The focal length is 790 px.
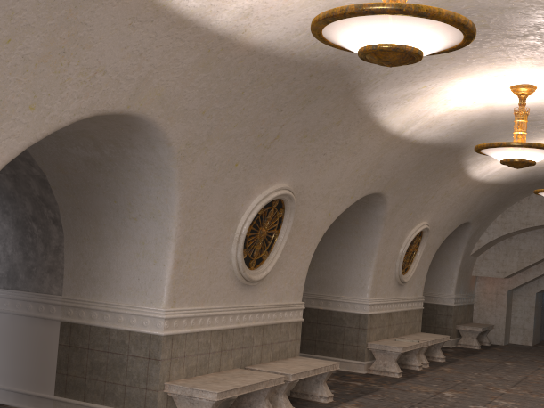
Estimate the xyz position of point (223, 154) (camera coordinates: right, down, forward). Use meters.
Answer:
(-0.47, -0.47, 7.60)

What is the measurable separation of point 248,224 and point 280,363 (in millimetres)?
2074

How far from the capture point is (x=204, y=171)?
7.51 meters

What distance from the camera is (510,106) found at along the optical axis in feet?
33.8

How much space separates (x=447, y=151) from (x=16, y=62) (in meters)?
8.14

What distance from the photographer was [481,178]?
574 inches

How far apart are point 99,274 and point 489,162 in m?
8.01

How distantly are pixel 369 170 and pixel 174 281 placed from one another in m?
3.87

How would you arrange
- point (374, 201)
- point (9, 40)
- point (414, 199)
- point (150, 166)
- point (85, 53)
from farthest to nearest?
point (414, 199) → point (374, 201) → point (150, 166) → point (85, 53) → point (9, 40)

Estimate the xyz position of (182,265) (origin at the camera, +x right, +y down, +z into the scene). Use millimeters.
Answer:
(-891, 614, 7800)

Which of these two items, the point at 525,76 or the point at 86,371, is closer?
the point at 86,371

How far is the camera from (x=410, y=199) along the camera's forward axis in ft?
42.3

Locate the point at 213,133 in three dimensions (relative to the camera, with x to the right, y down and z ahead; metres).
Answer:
(-0.54, -0.64, 7.22)

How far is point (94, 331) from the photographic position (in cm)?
798

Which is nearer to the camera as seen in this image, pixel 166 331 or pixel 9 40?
pixel 9 40

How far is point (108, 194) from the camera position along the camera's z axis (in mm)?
7722

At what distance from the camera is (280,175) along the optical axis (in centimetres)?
878

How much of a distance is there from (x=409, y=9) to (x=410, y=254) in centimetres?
1041

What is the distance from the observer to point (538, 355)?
58.9ft

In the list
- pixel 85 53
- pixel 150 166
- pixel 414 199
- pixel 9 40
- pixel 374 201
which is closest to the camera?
pixel 9 40

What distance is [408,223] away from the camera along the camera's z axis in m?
13.6

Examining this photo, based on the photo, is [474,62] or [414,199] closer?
[474,62]

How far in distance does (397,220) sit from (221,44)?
740cm
